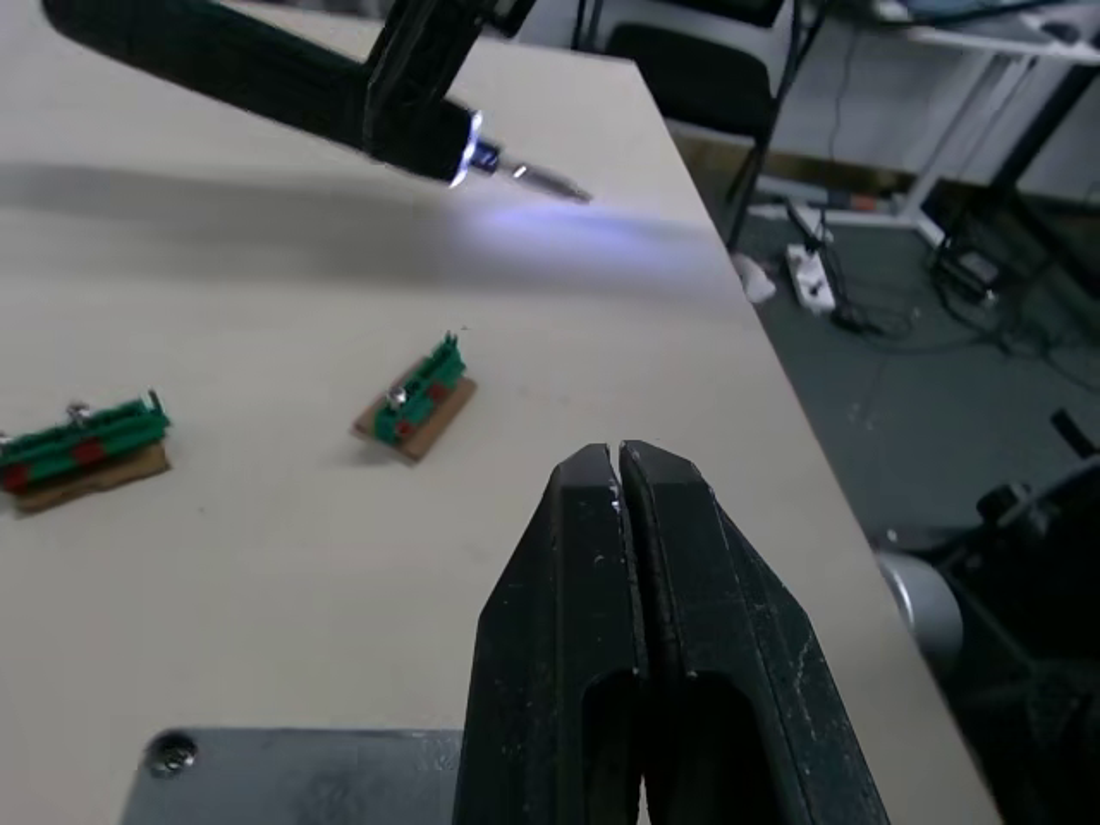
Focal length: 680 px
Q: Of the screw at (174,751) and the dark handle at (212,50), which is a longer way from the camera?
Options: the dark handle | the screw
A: the dark handle
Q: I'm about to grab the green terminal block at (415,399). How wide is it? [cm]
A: 1.5 cm.
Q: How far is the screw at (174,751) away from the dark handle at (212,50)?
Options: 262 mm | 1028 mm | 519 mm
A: 262 mm
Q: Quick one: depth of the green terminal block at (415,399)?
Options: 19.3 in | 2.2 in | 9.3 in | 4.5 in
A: 9.3 in
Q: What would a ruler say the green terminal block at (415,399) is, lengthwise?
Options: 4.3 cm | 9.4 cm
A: 4.3 cm
